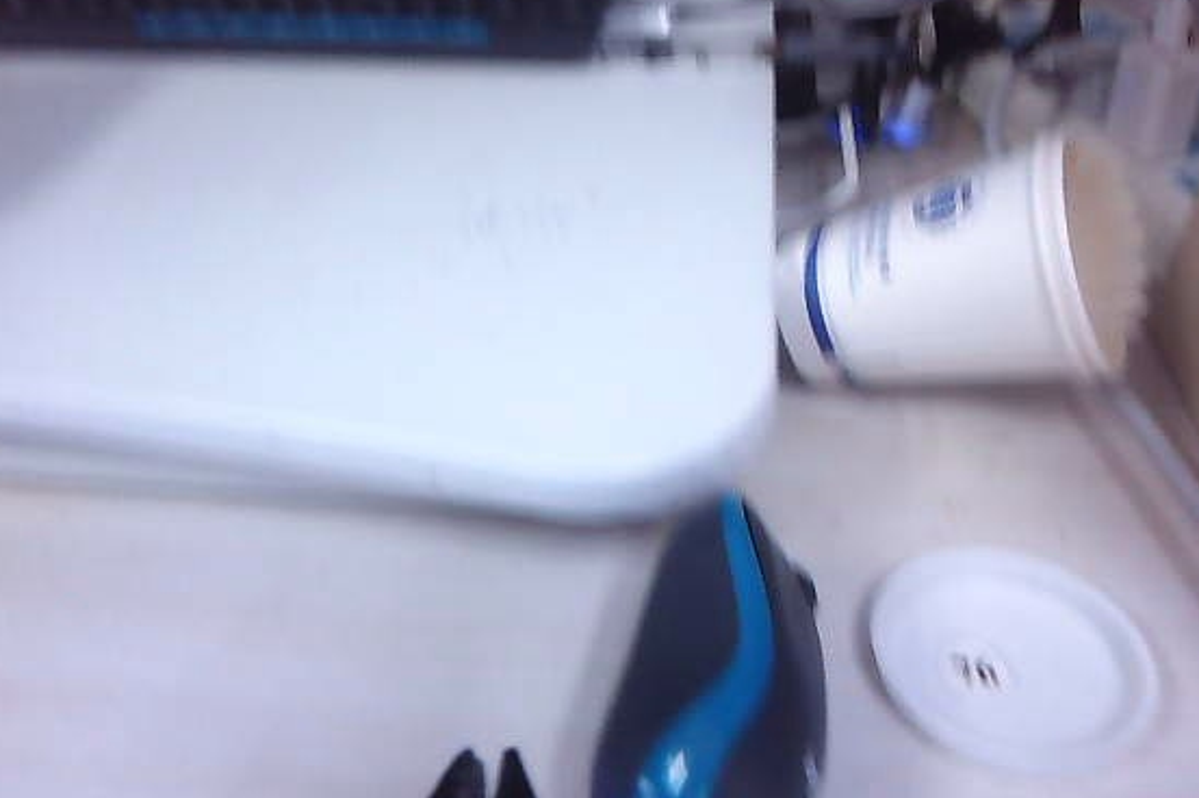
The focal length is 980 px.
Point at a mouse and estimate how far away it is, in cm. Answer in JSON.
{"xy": [712, 742], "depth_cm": 19.1}
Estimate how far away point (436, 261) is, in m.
0.333
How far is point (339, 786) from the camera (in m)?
0.243
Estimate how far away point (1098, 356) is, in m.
0.285
